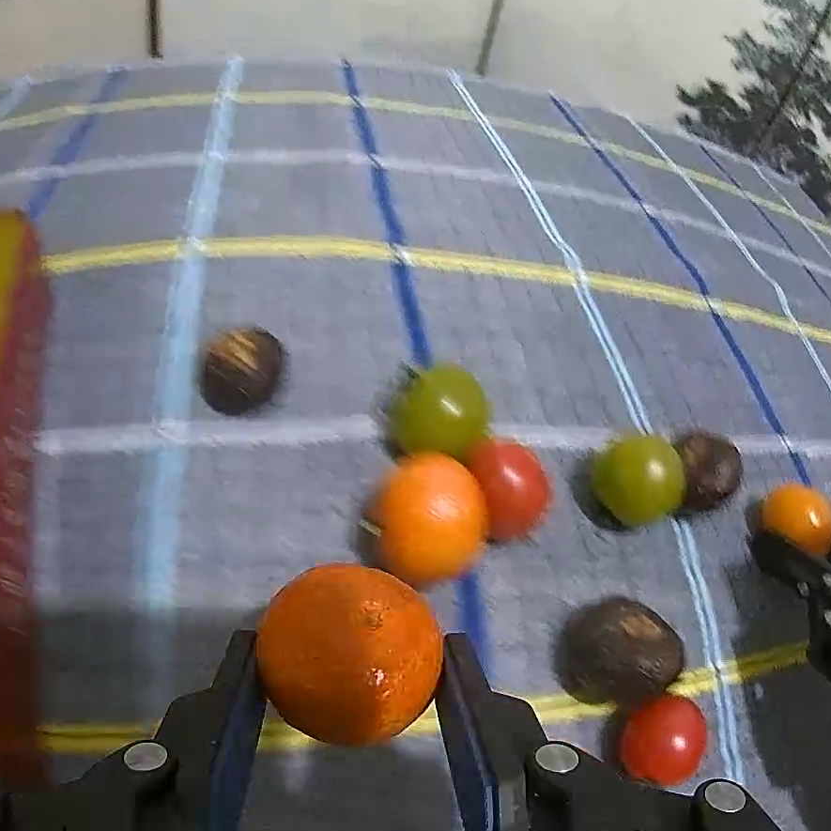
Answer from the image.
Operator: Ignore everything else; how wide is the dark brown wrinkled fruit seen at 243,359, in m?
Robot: 0.031 m
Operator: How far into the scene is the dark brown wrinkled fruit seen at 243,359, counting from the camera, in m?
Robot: 0.206 m
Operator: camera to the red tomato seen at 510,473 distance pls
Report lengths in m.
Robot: 0.184 m
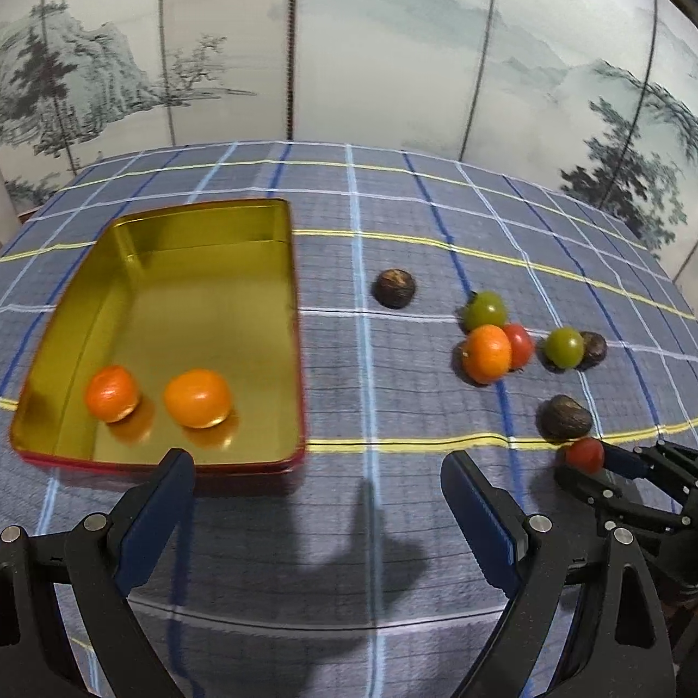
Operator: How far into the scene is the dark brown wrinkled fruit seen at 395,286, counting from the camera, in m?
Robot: 0.254 m
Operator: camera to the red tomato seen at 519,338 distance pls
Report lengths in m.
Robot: 0.216 m
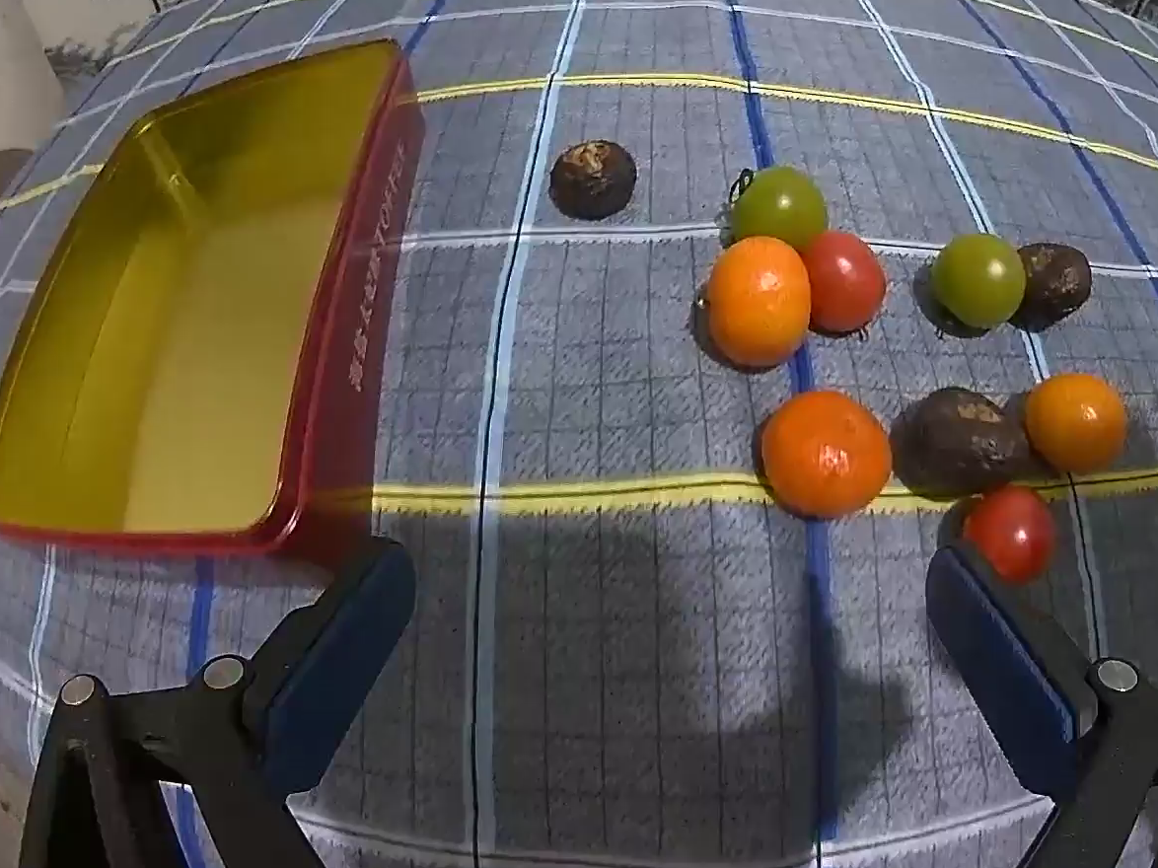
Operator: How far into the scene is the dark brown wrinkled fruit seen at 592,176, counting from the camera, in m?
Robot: 0.227 m
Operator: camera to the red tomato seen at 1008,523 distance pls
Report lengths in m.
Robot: 0.151 m
